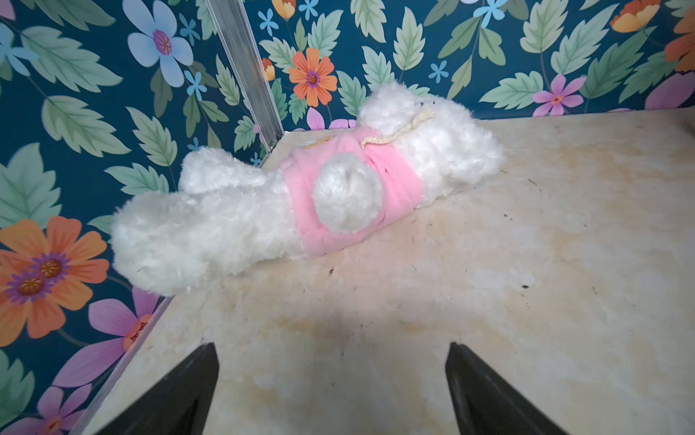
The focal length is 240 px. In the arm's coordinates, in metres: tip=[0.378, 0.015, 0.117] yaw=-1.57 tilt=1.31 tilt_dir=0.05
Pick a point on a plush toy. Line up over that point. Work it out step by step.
Plush toy: at (244, 215)
Spot straight below the gripper: (362, 418)
Gap right in the picture: about -0.070 m
Gap up in the picture: about 0.098 m
Picture right, in the arm's axes = (cos(yaw), sin(yaw)) = (cos(-1.57), sin(-1.57)) = (0.001, -1.000)
Picture up, in the arm's axes = (-sin(yaw), cos(yaw)) = (1.000, 0.001)
Move = gap right * picture right + gap up * picture up = -0.070 * (0.001, -1.000) + 0.098 * (1.000, 0.001) = (0.098, 0.070) m
New position = tip + move = (0.378, 0.015) + (0.098, 0.070) = (0.476, 0.085) m
Distance to move = sqrt(0.098^2 + 0.070^2) = 0.120 m
Lined up before the move (within 0.02 m)? 0.120 >= 0.02, so no
